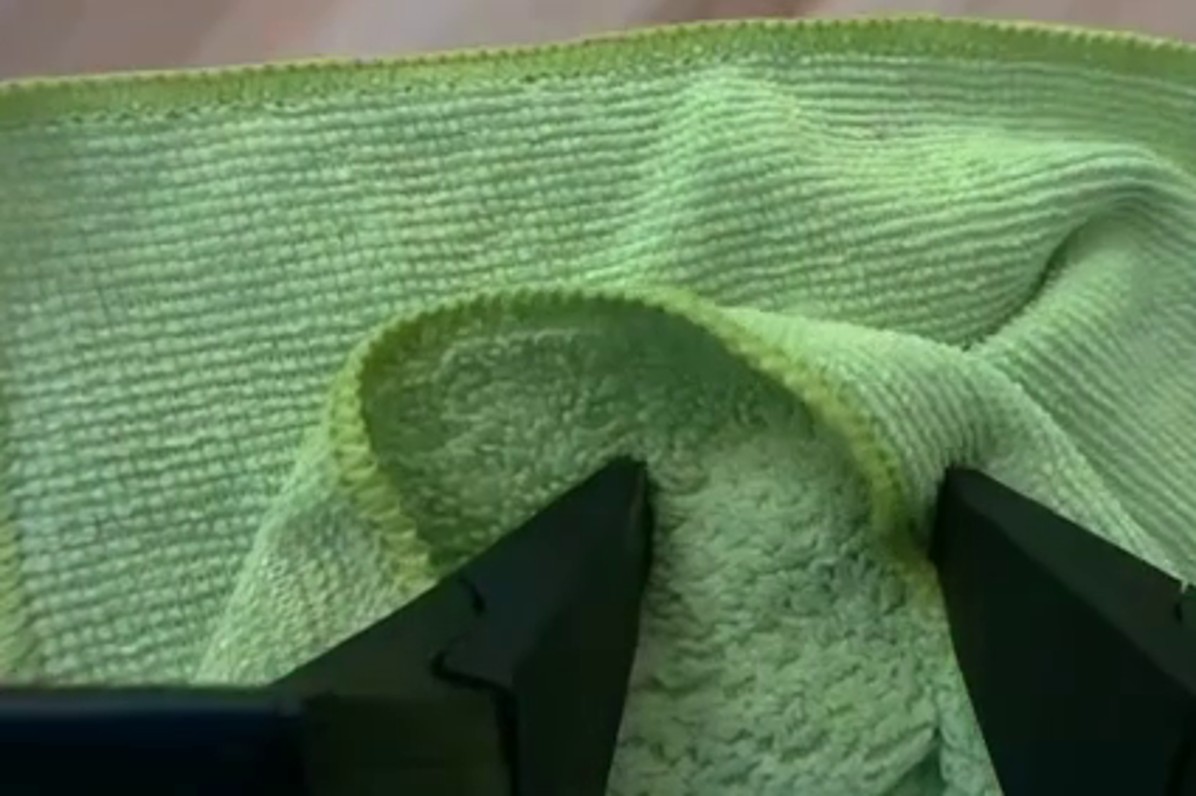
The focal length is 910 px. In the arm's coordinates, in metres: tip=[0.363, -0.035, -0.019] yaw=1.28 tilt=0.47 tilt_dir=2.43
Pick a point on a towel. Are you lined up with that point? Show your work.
Towel: at (806, 260)
Where the gripper would land: (806, 513)
Gap right in the picture ≈ -0.001 m
Gap up in the picture ≈ 0.030 m
Picture right, in the arm's axes = (cos(yaw), sin(yaw)) = (cos(1.28), sin(1.28)) = (0.287, 0.958)
Picture up, in the arm's axes = (-sin(yaw), cos(yaw)) = (-0.958, 0.287)
Move = gap right × picture right + gap up × picture up = -0.001 × (0.287, 0.958) + 0.030 × (-0.958, 0.287) = (-0.029, 0.008) m
New position = tip + move = (0.363, -0.035) + (-0.029, 0.008) = (0.334, -0.027) m
Distance to move = √((-0.029)² + 0.008²) = 0.030 m
Lined up (within 0.02 m)? 0.030 ≥ 0.02, so no
